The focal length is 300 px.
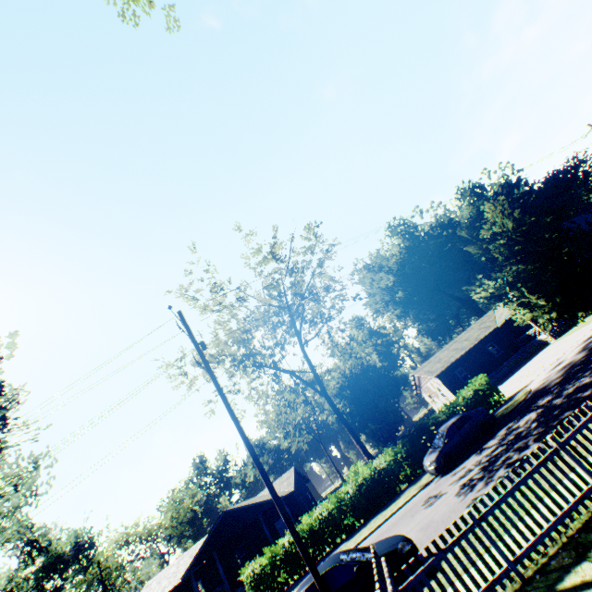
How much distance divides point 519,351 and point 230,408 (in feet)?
123

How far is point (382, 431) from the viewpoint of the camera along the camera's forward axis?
193 feet

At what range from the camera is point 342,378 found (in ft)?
188

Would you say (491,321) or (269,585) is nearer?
(269,585)

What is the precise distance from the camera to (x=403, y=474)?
66.7ft

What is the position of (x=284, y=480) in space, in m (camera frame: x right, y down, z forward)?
(-1.39, 22.11, 35.47)

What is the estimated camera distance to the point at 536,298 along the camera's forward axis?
32.4ft

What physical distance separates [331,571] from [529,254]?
39.2ft

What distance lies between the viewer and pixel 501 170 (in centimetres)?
7594

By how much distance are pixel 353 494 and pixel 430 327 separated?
57848mm

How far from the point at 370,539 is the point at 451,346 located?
30.0 metres

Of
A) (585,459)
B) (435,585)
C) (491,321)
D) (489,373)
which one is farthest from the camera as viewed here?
(491,321)

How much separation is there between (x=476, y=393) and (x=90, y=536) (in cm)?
9675

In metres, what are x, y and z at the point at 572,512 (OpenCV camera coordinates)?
(5.71, 4.49, 6.12)

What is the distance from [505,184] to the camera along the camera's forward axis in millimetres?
74250

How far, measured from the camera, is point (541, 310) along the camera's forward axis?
31.3 ft

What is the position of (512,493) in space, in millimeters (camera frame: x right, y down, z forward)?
(4603, 4191, 6281)

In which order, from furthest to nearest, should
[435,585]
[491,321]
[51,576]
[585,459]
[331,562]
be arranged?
[51,576] > [491,321] > [331,562] > [435,585] > [585,459]

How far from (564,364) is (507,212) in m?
14.3

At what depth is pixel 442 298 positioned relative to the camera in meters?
69.4

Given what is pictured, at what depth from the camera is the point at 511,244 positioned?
10.6m

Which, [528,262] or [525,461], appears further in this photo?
[528,262]

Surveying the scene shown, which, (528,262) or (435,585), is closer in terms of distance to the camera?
(435,585)
